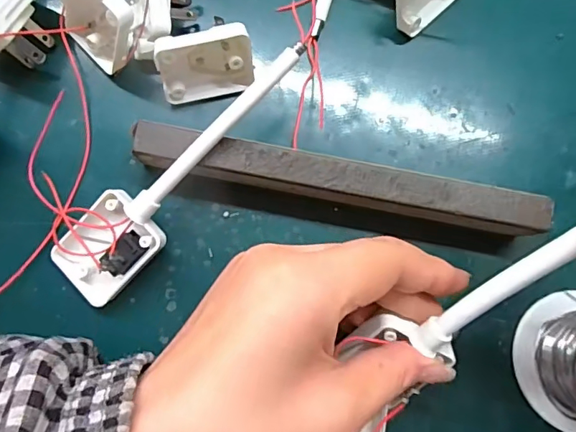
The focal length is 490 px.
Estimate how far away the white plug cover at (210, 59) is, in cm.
25.3
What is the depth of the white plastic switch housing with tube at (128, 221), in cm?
23.1
